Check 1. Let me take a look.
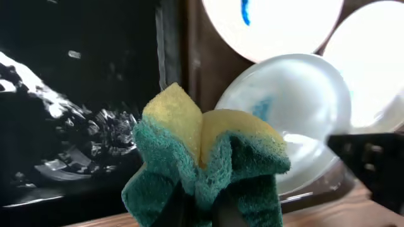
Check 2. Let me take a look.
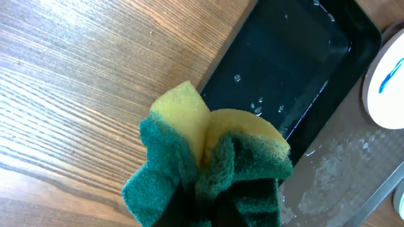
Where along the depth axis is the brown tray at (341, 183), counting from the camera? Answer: Maybe 0.397 m.
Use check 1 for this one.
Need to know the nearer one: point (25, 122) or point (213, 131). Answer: I'd say point (213, 131).
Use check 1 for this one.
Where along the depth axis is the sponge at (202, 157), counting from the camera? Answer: Maybe 0.079 m.
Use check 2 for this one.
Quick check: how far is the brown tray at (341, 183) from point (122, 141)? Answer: I get 0.412 m.
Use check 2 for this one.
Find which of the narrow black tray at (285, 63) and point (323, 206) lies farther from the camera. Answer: I think point (323, 206).
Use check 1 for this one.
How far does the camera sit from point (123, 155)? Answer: About 0.221 m.
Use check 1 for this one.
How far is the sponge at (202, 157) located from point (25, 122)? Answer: 0.196 m or so.
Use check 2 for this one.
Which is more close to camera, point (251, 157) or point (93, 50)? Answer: That would be point (251, 157).
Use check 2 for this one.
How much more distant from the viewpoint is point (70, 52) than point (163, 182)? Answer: 0.121 m farther.
